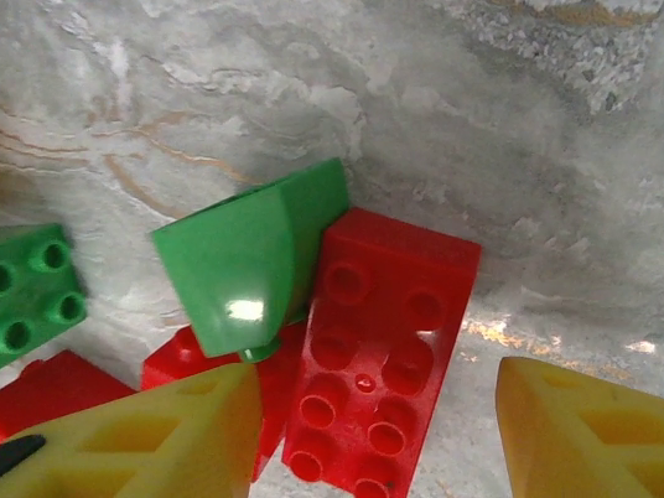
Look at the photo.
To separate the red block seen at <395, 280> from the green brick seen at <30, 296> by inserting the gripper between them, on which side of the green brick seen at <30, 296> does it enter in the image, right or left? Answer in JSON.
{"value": "right"}
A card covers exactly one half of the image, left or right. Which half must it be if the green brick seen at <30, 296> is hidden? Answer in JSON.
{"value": "left"}
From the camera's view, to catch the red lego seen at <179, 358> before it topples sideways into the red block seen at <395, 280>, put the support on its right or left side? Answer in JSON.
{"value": "right"}
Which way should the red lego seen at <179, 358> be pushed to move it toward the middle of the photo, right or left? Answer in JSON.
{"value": "right"}
